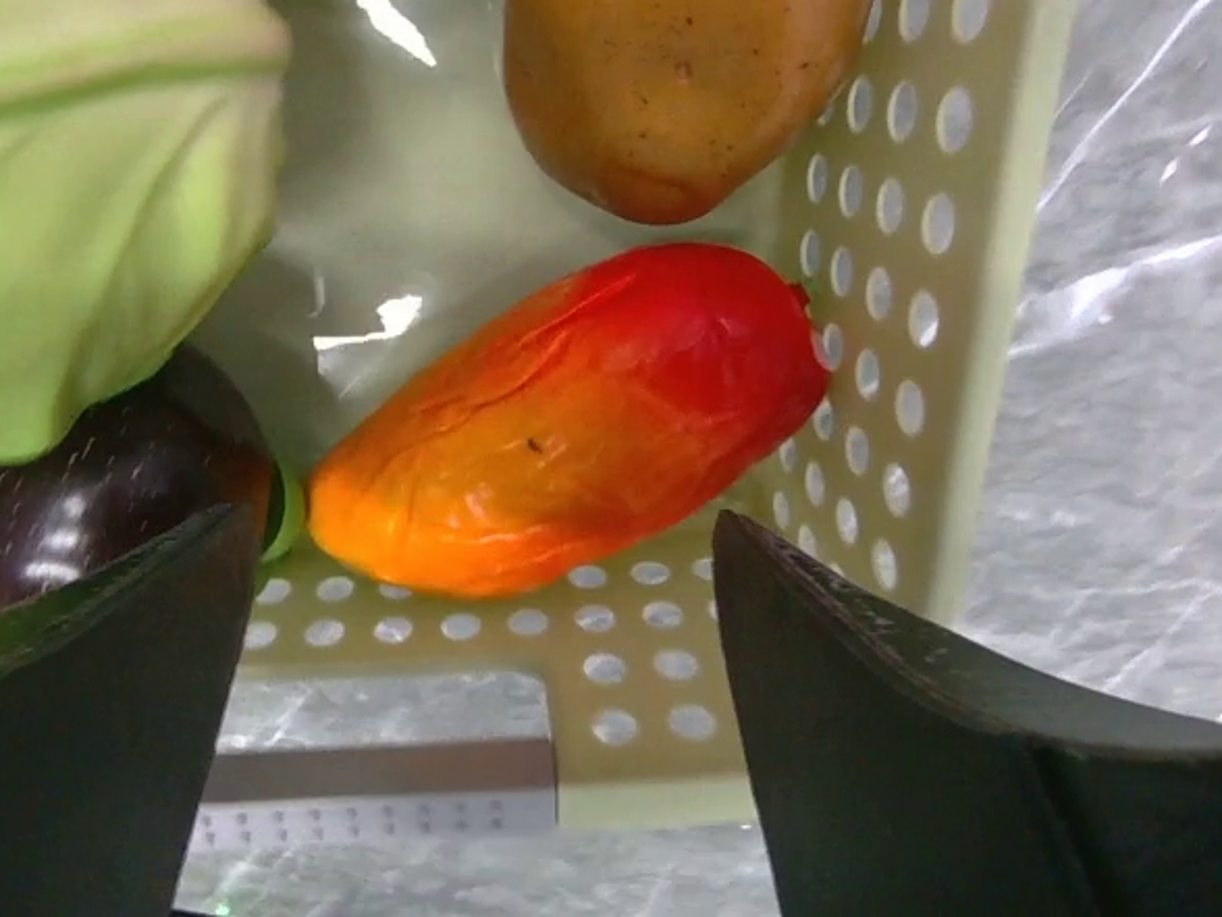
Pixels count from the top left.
- Can the hand, opened 7 centimetres, get around the orange-red fruit at pixel x=576, y=421? Write 1 for yes and 0 for no.
- 1
- Please determine how far apart the dark purple fruit at pixel x=88, y=504 and the orange-red fruit at pixel x=576, y=421 are. Round it. Spell it out.
- nine centimetres
- Along its longest axis, how long is the orange-red fruit at pixel x=576, y=421? Round it. Spell it out.
- ten centimetres
- what's the real distance the pale green tray at pixel x=930, y=294 to the brown fruit at pixel x=682, y=44
Round it. Spell it out.
- five centimetres
- closer one? the pale green tray at pixel x=930, y=294 / the orange-red fruit at pixel x=576, y=421
- the pale green tray
- Along the viewing direction, how far away is the dark purple fruit at pixel x=88, y=504? Round it. Spell it out.
- sixteen centimetres
